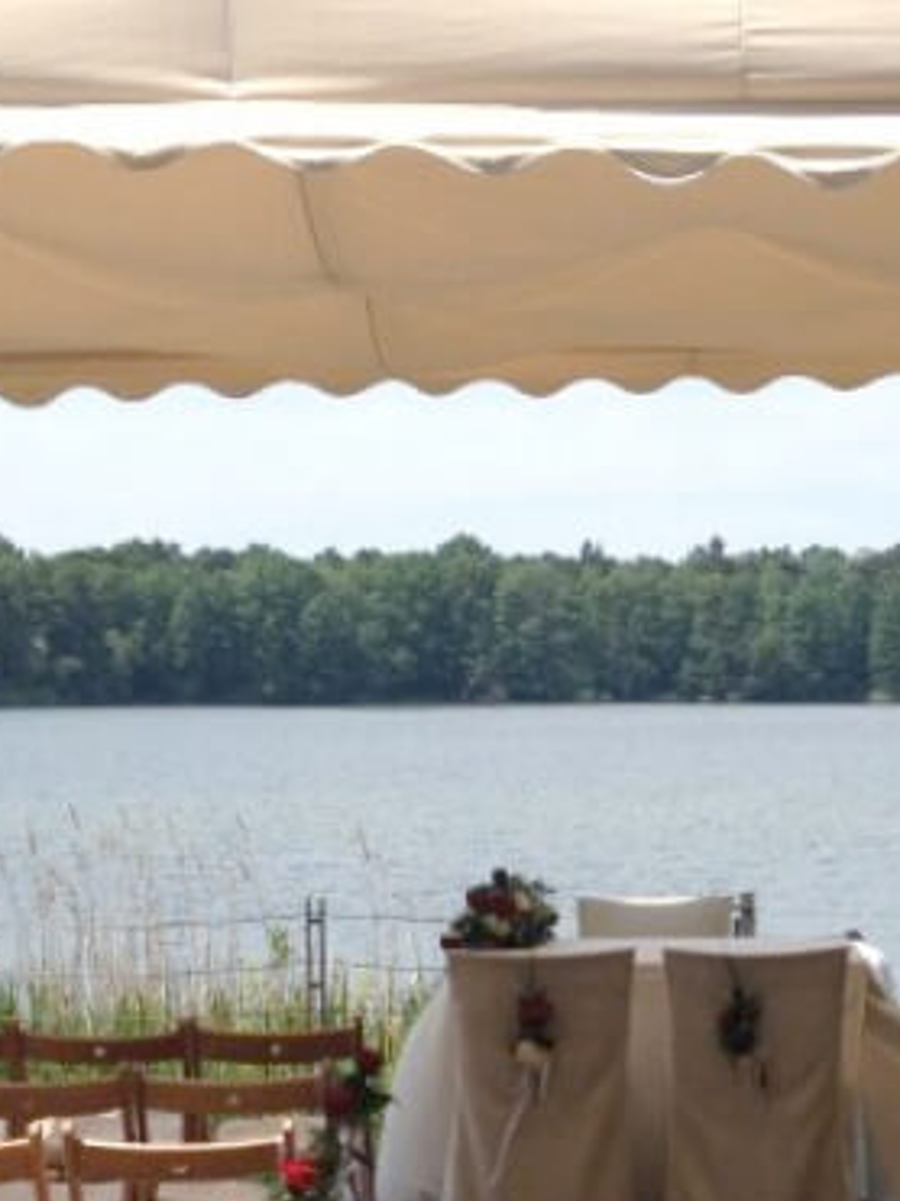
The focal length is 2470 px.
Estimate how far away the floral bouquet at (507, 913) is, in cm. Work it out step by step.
Opposite edges: (449, 922), (559, 921)
Real size ≈ 30.5 cm
Size in pixels = √((559 - 449)² + (922 - 921)²) = 110 px
Distance from the camera = focal length × real size / size in pixels = 2470 × 30.5 / 110 = 684.9 cm
